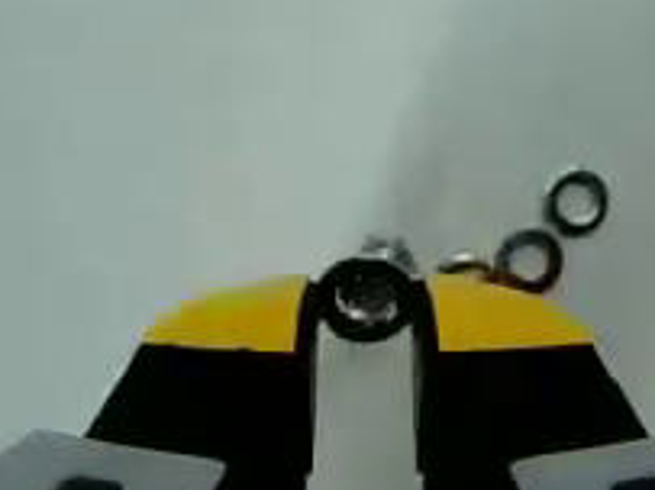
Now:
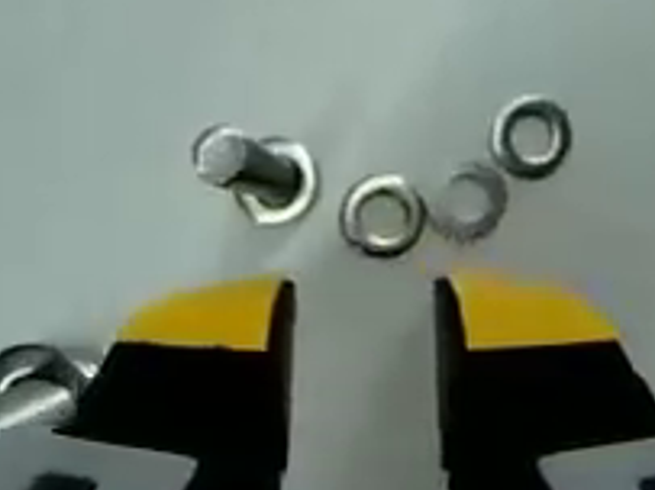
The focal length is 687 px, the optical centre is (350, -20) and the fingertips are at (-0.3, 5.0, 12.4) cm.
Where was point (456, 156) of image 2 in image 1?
[512, 221]
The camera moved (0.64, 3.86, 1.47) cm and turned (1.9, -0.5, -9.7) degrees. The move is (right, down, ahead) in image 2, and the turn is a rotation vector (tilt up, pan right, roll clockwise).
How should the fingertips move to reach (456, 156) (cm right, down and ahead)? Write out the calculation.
Same point in image 1: (512, 221)
Lens distortion: too large to triangulate
Depth by eye ≈ 16.0 cm
Right of the camera ≈ 2.6 cm
Down from the camera ≈ 4.2 cm
Offset = (right, down, depth) − fingertips = (2.6, 4.2, 16.0) − (-0.3, 5.0, 12.4) = (2.9, -0.8, 3.6) cm
Would the fingertips close on that exact spot? no
